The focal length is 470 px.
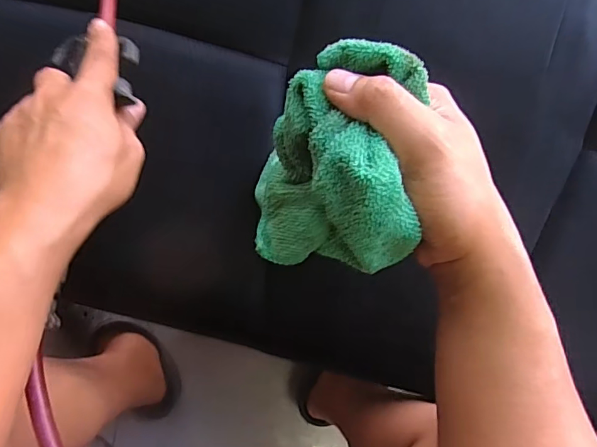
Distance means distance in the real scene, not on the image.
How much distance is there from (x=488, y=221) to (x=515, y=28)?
25.4 centimetres

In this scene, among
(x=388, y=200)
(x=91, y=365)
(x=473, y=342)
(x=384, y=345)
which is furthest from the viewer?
(x=91, y=365)

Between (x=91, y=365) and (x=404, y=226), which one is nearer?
(x=404, y=226)

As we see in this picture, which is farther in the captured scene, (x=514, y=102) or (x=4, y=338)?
(x=514, y=102)

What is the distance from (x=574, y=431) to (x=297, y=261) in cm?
16.5

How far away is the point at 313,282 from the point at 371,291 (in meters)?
0.055

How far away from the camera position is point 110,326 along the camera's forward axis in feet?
2.204

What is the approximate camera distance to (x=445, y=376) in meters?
0.266

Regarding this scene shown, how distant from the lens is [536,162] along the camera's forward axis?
424 millimetres

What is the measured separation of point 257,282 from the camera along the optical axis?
0.444 m

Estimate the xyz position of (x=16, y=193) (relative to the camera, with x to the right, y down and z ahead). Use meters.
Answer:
(-0.170, -0.018, 0.285)

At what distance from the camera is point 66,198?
0.937 feet

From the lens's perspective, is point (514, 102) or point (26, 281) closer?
point (26, 281)

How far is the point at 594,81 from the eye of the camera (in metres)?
0.427

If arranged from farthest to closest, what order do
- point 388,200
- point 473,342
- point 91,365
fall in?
point 91,365 > point 473,342 > point 388,200

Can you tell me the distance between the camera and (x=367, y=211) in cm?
22.0

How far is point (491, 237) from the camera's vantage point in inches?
9.24

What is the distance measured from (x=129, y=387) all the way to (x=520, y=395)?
481 millimetres

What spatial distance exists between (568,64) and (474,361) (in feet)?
0.972

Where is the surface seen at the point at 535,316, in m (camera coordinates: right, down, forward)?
(0.120, 0.047, 0.238)

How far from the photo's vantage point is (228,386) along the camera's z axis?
0.769m

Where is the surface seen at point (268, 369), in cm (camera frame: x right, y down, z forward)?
(-4.9, 23.9, 77.0)

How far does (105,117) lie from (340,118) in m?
0.176
